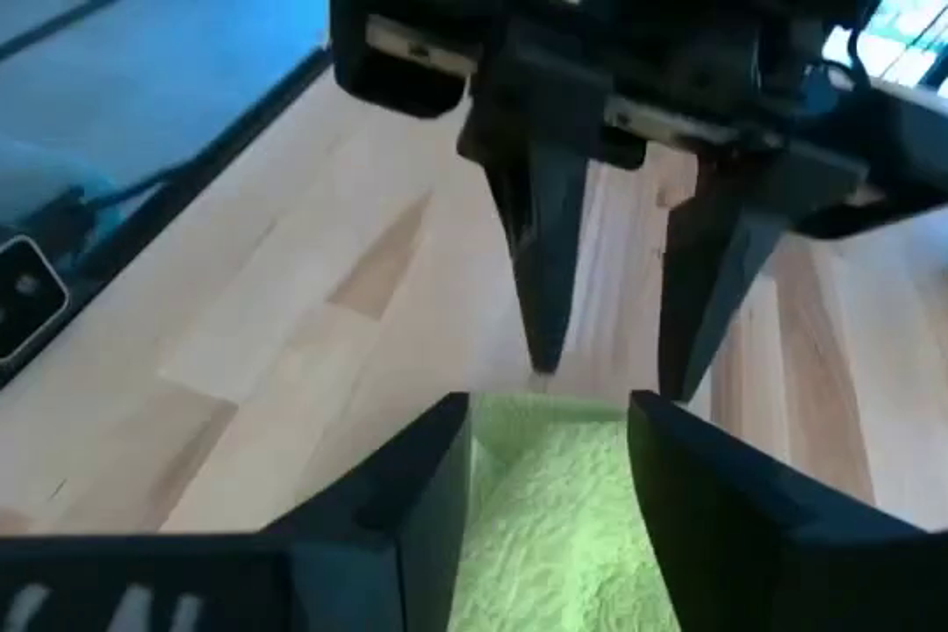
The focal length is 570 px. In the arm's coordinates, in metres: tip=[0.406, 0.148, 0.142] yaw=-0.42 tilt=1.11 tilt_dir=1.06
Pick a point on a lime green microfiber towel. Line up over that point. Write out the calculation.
Lime green microfiber towel: pixel (559, 569)
Where the gripper would land: (462, 623)
Offset right in the image ≈ 0.037 m
Offset up in the image ≈ 0.019 m
Image right, in the arm's axes = (cos(yaw), sin(yaw)) = (cos(-0.42), sin(-0.42)) = (0.913, -0.408)
Image up, in the arm's axes = (-sin(yaw), cos(yaw)) = (0.408, 0.913)
Move = offset right * image right + offset up * image up = 0.037 * (0.913, -0.408) + 0.019 * (0.408, 0.913) = (0.042, 0.002) m
New position = tip + move = (0.406, 0.148) + (0.042, 0.002) = (0.448, 0.150) m
Distance to move = sqrt(0.042^2 + 0.002^2) = 0.042 m
Lined up to begin with (within 0.02 m)? 0.042 >= 0.02, so no
